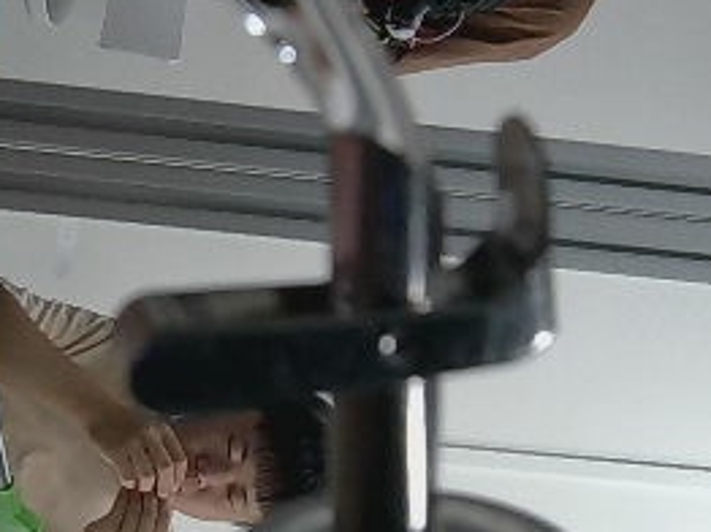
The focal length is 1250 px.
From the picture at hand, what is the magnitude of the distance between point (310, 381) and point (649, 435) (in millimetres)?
2618

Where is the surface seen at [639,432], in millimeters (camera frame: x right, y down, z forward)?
(594, 352, 2662)

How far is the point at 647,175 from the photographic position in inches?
23.81

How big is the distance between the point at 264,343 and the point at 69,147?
17.82 inches

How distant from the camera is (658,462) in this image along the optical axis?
2.673 metres

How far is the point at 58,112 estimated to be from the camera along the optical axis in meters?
0.573

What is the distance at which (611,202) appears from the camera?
0.604 m

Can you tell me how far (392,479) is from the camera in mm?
154

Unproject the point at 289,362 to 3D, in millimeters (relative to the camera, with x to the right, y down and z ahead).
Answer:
(-8, 11, 144)

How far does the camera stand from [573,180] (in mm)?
601

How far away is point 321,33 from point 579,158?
0.448 metres

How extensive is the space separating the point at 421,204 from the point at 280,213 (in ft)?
1.435

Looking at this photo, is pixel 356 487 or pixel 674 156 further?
pixel 674 156

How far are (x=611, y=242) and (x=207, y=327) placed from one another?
19.11 inches

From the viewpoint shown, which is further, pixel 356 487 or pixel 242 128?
pixel 242 128

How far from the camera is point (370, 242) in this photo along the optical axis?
0.152 metres

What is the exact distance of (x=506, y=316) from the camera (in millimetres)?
157

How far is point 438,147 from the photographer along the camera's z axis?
59.5 cm

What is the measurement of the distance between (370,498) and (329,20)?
62 millimetres

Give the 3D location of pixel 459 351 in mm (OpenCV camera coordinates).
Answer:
(13, 11, 155)
